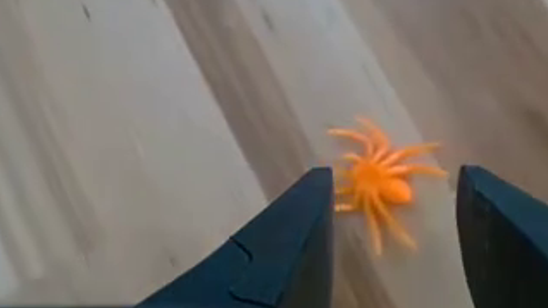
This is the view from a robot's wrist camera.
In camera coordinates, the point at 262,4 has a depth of 15.6 cm.
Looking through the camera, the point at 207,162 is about 16.0 cm away.
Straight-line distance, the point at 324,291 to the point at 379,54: 7.4 cm.
